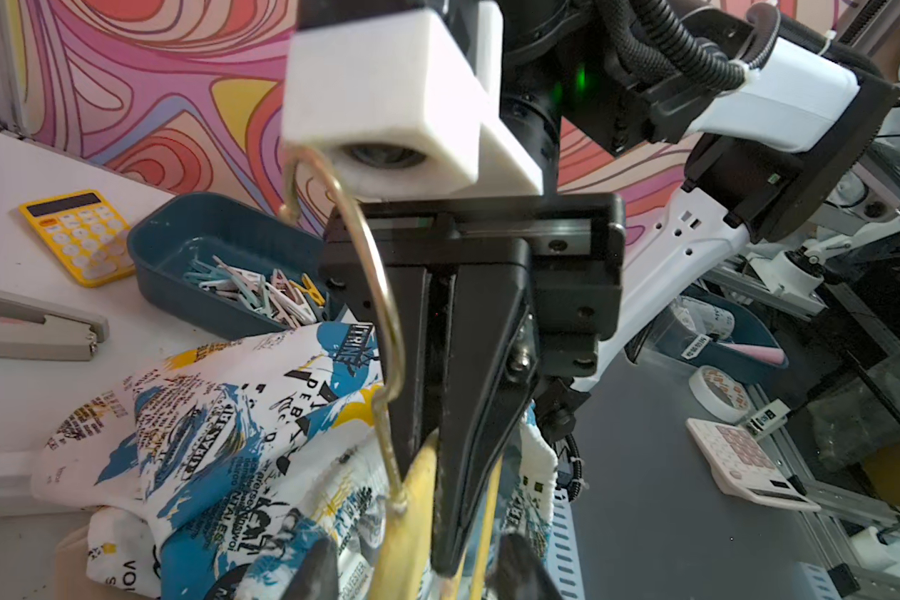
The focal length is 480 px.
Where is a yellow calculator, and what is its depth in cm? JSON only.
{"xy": [79, 225], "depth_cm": 57.1}
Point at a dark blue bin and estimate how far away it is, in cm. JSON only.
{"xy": [203, 225], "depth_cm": 63.4}
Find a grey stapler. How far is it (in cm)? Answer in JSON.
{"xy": [55, 332], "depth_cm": 45.5}
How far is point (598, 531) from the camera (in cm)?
53.2
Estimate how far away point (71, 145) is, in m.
0.737
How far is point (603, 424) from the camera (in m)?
0.659
